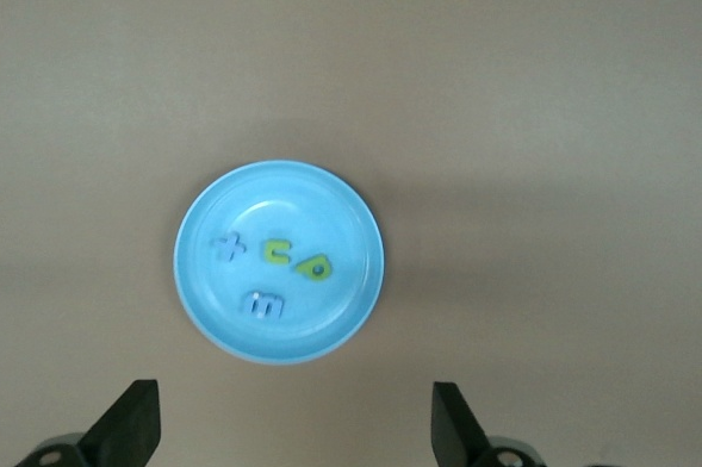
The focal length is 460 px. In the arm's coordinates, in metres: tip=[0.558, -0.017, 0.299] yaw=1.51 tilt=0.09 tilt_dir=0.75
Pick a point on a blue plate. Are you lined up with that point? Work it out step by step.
Blue plate: at (279, 251)
Going straight down, the gripper lands at: (294, 251)
Offset right in the image ≈ -0.015 m
Offset up in the image ≈ -0.001 m
Image right, in the arm's axes = (cos(yaw), sin(yaw)) = (cos(1.51), sin(1.51)) = (0.061, 0.998)
Image up, in the arm's axes = (-sin(yaw), cos(yaw)) = (-0.998, 0.061)
Move = offset right × image right + offset up × image up = -0.015 × (0.061, 0.998) + (-0.001) × (-0.998, 0.061) = (0.000, -0.015) m
Target = tip + move = (0.558, -0.017) + (0.000, -0.015) = (0.558, -0.032) m
Length of the move = √(0.000² + (-0.015)²) = 0.015 m
Lined up (within 0.02 m)? 0.015 < 0.02, so yes
